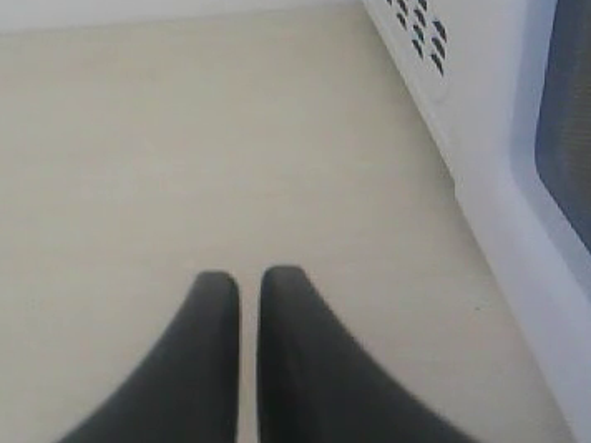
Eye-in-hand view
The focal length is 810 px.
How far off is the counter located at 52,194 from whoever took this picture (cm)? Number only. 46.7
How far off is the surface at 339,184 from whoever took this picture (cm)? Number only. 47.7
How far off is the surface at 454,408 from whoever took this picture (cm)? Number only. 35.2
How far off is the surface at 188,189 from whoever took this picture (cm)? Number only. 47.2
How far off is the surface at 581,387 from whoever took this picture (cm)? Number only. 32.4
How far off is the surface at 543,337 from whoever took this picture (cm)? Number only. 35.8
